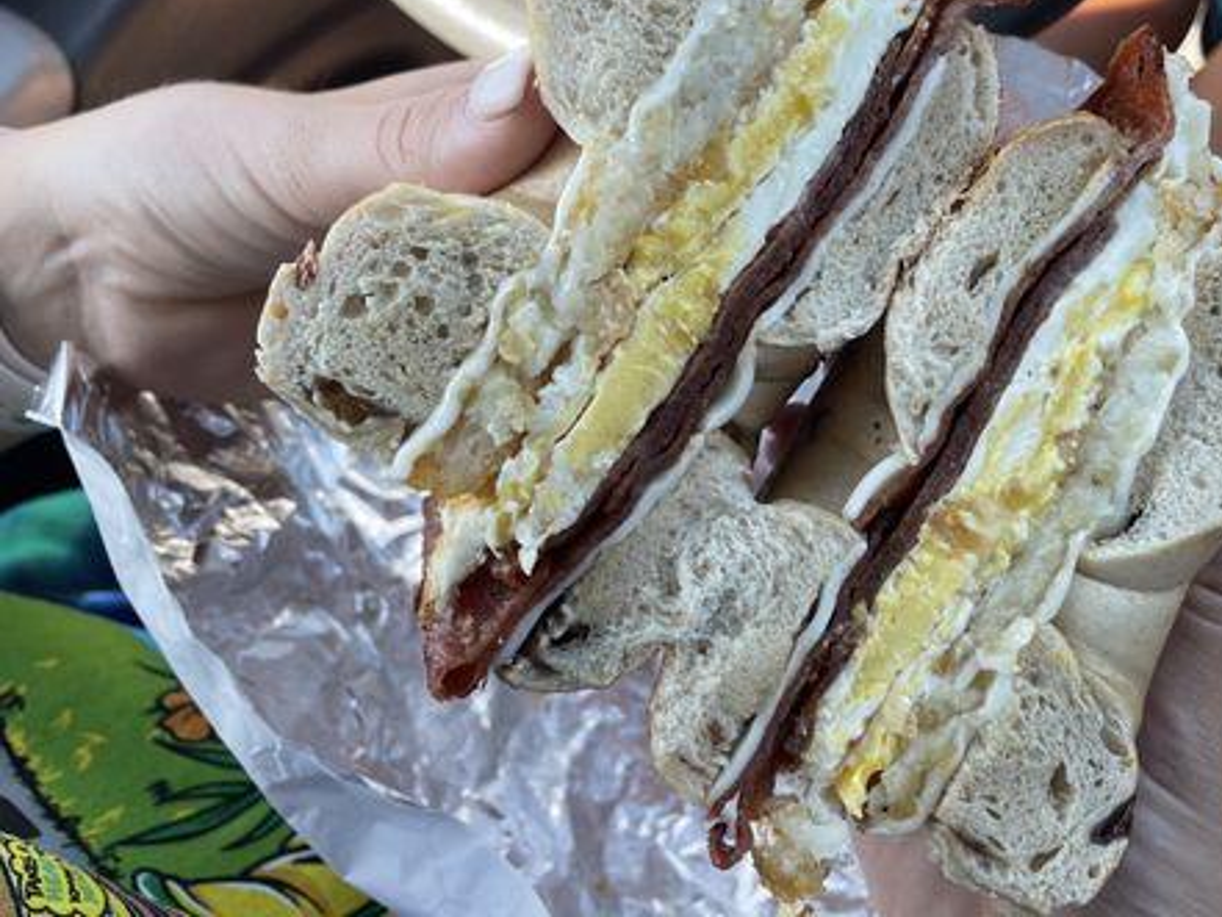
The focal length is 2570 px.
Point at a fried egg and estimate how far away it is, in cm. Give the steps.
Pixel: (1023, 494)
Edge pixels: (852, 815), (1206, 112)
Size in pixels = sqrt((1206 - 852)^2 + (815 - 112)^2) = 787 px
Real size ≈ 10.0 cm
Distance from the camera = focal length * real size / size in pixels = 2570 * 10.0 / 787 = 32.7 cm
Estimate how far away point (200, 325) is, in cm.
44.2
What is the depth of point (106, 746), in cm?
42.6
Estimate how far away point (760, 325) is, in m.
0.323
